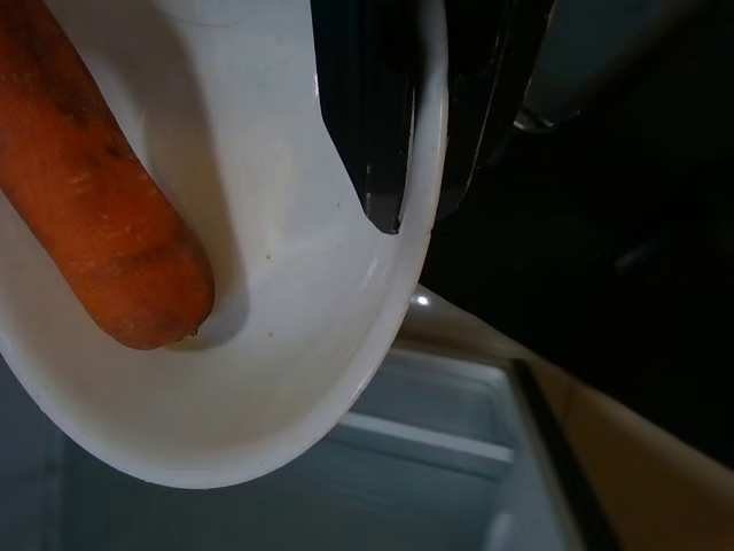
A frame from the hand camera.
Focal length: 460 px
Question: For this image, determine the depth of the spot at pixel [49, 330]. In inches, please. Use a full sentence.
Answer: The distance from the camera to the spot at pixel [49, 330] is 5.0 inches.

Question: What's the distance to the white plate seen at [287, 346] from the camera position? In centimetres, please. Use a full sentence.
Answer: The white plate seen at [287, 346] is at a depth of 12.9 centimetres.

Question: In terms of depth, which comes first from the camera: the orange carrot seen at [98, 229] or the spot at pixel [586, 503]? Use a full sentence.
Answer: For the orange carrot seen at [98, 229] versus the spot at pixel [586, 503], closer to the camera is the orange carrot seen at [98, 229].

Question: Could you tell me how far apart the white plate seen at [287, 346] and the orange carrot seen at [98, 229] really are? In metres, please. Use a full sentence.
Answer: The distance of the white plate seen at [287, 346] from the orange carrot seen at [98, 229] is about 0.060 metres.

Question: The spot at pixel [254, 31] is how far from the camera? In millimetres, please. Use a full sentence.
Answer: Measured from the camera, the spot at pixel [254, 31] is 126 millimetres away.

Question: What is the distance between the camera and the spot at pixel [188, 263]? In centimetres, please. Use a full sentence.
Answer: The distance from the camera to the spot at pixel [188, 263] is 13.3 centimetres.

